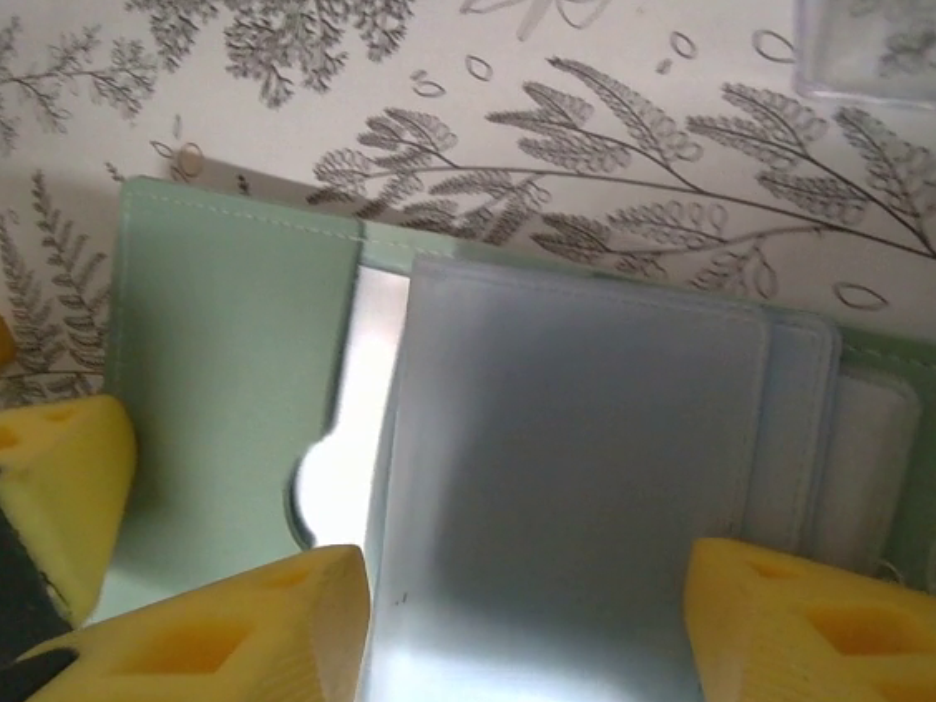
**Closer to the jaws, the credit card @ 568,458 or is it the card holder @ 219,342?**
credit card

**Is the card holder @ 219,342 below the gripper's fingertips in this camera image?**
no

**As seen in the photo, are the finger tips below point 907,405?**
yes

